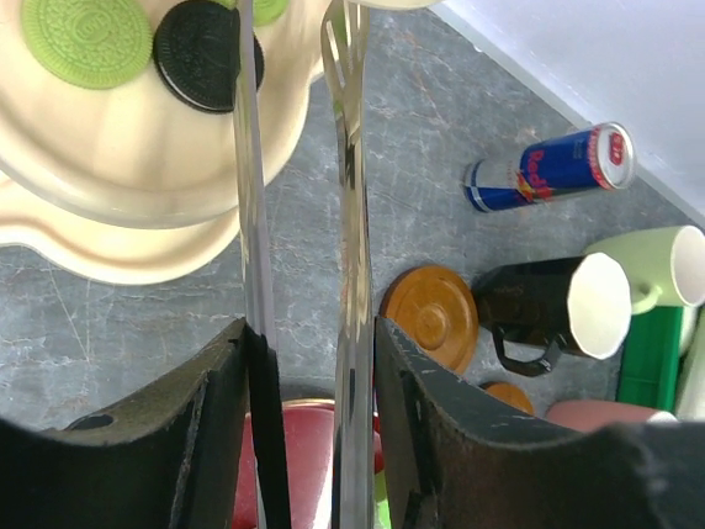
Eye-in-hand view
> Measuring sideways from the black macaron, which edge of the frame, left or right, could a ruler reach only in the longest distance?
1. right
2. left
1
> Which way should the camera turn, right or left, for the black macaron to leave the frame before whatever is at the centre of the current view does?
1. left
2. right
2
